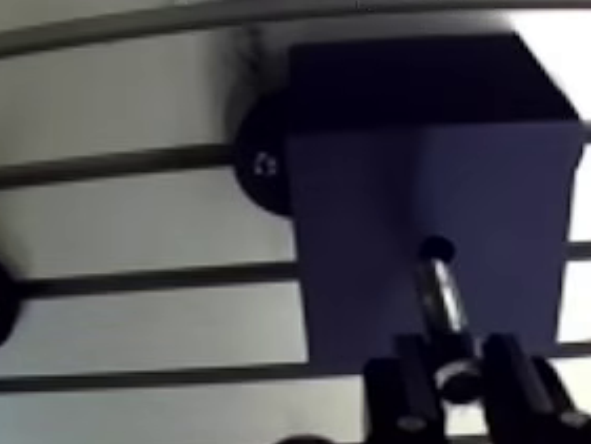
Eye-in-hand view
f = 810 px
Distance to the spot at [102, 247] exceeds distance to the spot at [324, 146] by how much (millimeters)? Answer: 100
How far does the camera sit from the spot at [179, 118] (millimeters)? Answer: 271
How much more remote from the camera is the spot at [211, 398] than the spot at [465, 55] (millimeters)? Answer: 102
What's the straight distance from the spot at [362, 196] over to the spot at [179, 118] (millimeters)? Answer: 91
